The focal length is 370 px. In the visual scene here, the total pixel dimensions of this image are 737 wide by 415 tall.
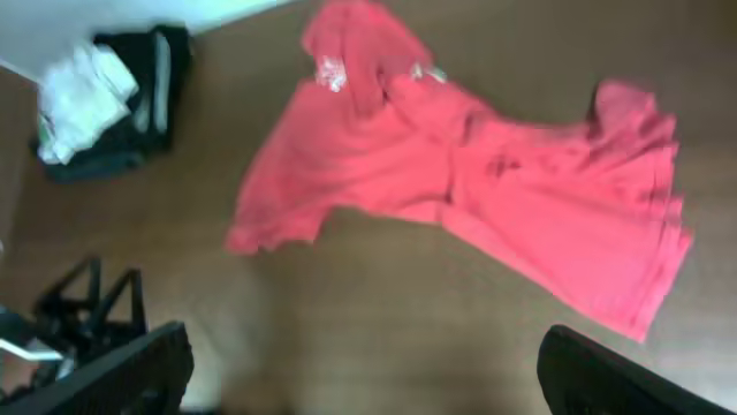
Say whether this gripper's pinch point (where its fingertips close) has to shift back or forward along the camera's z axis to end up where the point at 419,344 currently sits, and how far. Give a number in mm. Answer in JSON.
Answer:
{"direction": "forward", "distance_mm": 391}

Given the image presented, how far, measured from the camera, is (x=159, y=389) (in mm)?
81

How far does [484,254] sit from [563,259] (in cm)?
9.3

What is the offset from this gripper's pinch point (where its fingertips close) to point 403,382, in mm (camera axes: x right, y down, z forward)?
(50, 192, 384)

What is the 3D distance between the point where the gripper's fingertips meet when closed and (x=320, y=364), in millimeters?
473

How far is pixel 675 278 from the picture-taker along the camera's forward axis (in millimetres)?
409

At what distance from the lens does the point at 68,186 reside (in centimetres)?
86.6

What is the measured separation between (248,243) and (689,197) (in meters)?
0.612

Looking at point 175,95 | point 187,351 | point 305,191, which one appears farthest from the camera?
point 175,95

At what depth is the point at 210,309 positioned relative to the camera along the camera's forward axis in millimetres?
619

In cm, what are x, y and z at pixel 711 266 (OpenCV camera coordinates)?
(37.5, 6.6, 40.1)

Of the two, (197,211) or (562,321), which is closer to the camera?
(562,321)

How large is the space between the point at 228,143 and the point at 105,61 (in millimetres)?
317

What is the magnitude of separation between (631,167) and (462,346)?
0.989 ft

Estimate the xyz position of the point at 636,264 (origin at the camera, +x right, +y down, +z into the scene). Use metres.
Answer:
(0.311, 0.067, 0.425)

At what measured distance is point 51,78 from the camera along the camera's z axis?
2.694ft

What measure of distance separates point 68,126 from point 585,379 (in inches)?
38.21

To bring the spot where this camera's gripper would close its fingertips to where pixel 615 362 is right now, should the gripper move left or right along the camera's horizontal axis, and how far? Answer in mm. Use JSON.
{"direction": "right", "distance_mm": 48}

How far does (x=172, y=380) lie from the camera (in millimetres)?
87

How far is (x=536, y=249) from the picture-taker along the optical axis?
18.44 inches

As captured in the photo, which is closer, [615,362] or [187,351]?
[615,362]

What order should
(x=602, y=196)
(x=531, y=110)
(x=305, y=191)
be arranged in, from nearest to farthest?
(x=602, y=196) < (x=531, y=110) < (x=305, y=191)

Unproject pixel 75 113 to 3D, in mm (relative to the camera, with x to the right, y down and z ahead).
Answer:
(-593, -189, 757)

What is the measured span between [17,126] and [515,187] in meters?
1.145

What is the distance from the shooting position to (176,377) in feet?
0.291

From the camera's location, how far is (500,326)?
45.8cm

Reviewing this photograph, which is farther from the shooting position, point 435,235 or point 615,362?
point 435,235
